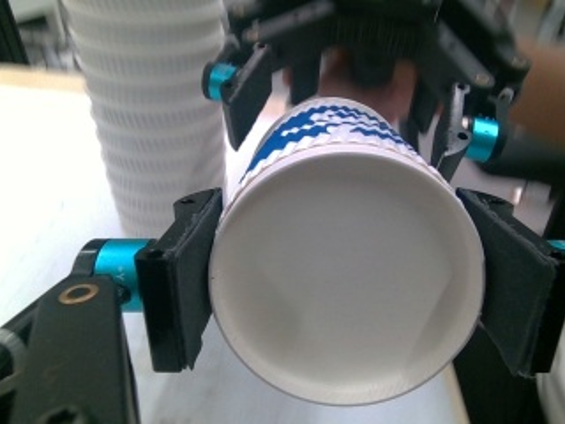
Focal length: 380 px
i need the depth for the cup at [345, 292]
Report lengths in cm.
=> 8.0 centimetres.
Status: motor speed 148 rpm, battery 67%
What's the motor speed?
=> 148 rpm
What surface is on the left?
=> A white tabletop
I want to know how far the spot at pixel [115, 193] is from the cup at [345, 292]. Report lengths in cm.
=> 21.6 centimetres.
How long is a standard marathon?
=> A marathon is about 42.2 kilometres long.
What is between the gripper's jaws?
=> A white and blue paper cup
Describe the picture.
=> A black gripper with teal parts holds a white and blue paper cup, with a tall white ribbed stack behind it on a white table.
